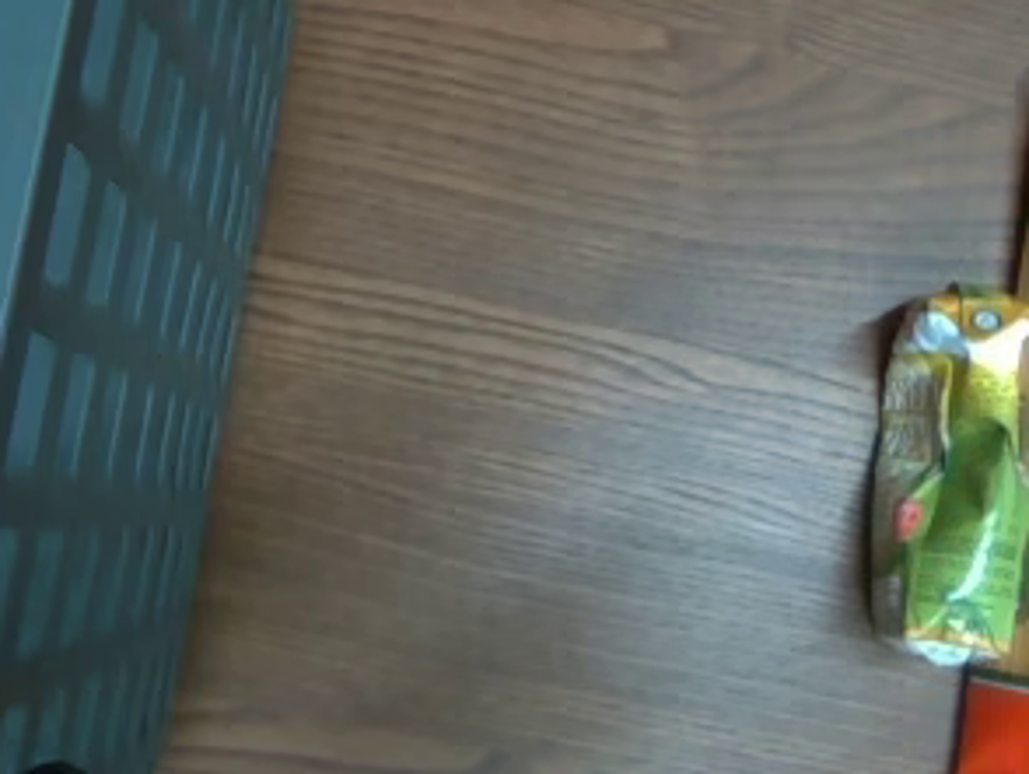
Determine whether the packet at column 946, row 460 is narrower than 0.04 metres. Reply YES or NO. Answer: NO.
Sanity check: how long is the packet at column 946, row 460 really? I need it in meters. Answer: Roughly 0.128 metres.
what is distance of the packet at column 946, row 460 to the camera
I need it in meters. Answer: Roughly 0.397 metres.
